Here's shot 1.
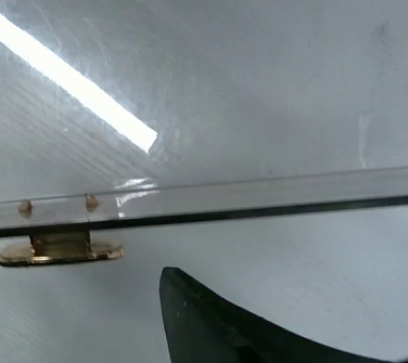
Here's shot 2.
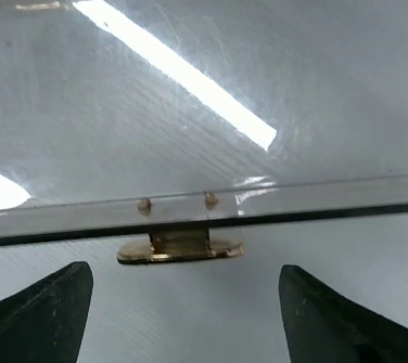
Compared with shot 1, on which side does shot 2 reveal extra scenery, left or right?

left

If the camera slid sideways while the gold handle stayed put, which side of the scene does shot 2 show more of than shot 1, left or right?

left

